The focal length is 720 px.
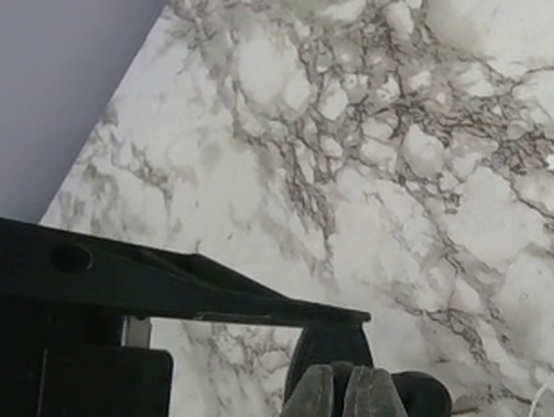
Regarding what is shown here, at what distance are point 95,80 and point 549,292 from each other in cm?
55.3

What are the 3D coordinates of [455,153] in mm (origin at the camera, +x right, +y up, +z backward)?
(98, 30, -388)

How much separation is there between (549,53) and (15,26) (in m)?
0.508

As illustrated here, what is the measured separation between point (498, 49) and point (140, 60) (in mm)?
402

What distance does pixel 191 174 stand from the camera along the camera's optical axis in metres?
0.574

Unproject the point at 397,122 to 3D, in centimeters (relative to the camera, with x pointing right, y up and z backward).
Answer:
(7.2, 5.1, -42.9)

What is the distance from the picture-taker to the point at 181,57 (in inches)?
25.53

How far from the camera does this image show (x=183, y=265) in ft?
0.805

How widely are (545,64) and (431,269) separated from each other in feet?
0.399

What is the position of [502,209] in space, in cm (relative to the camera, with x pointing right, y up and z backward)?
(11.4, 0.0, -35.1)

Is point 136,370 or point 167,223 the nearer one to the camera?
point 136,370

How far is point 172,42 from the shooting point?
66.9cm

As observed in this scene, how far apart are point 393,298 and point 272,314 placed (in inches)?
7.99

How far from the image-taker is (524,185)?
1.140ft

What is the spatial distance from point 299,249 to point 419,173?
0.095 m

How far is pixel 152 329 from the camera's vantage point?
54.0 cm

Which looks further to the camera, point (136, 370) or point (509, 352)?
point (509, 352)

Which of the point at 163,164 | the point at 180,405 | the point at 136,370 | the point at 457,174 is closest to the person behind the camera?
the point at 136,370

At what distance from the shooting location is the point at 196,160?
1.891 ft

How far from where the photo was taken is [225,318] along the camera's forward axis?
194 millimetres

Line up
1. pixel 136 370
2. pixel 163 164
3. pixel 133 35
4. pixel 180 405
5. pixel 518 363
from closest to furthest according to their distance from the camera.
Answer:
pixel 136 370, pixel 518 363, pixel 180 405, pixel 163 164, pixel 133 35

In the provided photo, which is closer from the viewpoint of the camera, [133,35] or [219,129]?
[219,129]

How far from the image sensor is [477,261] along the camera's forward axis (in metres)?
0.352
